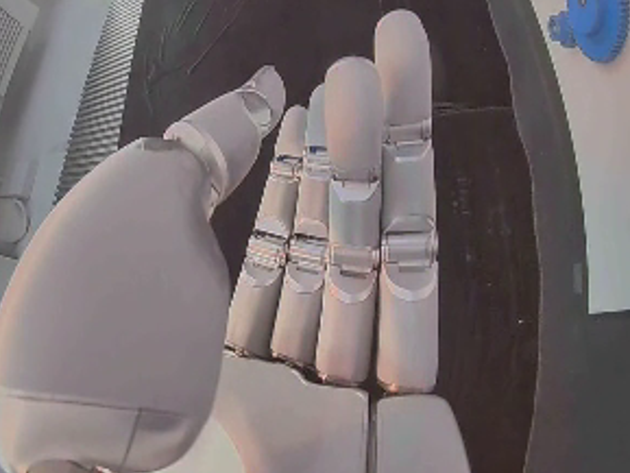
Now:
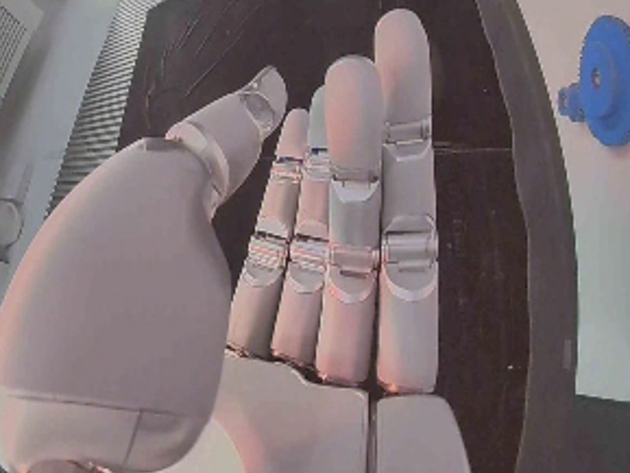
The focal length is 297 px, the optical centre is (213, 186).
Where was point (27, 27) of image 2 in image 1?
[23, 24]
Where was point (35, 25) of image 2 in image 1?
[32, 21]
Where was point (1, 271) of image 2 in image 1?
[9, 269]
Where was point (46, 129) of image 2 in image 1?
[49, 124]
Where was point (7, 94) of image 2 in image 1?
[7, 93]
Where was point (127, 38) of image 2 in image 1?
[125, 25]
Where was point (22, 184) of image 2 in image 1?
[28, 179]
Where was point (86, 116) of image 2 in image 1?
[87, 107]
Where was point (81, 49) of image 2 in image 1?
[79, 41]
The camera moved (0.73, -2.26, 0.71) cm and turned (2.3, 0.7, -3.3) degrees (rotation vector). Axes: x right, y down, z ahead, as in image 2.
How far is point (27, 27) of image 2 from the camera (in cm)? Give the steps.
In image 1: (23, 24)
Lens distortion: too large to triangulate
Depth by eye ≈ 167.7 cm
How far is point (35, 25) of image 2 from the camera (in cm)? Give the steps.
In image 1: (32, 21)
Lens distortion: too large to triangulate
Depth by eye ≈ 173.5 cm
